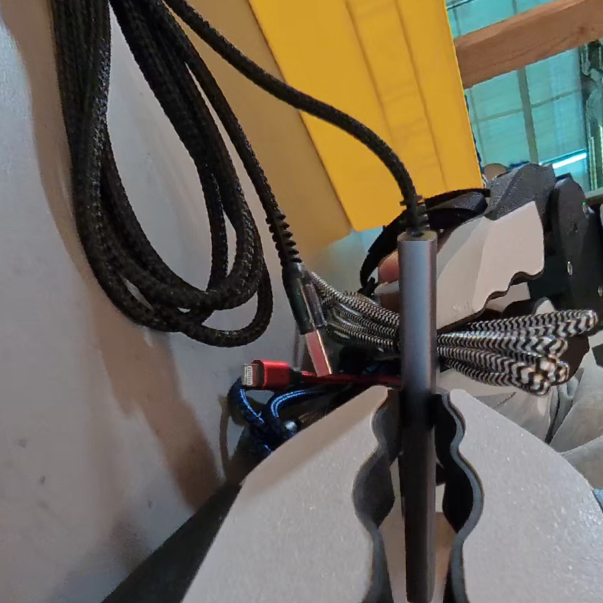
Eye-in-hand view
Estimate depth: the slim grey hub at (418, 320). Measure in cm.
12.8 cm or so.

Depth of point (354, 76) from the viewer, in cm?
Close to 36.1 cm.

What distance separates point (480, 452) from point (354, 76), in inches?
Roughly 12.2 in in a straight line.

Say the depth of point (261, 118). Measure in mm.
The camera is 300 mm from point (261, 118).

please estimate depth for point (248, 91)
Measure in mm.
It's roughly 293 mm from the lens.

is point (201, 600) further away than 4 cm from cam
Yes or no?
yes

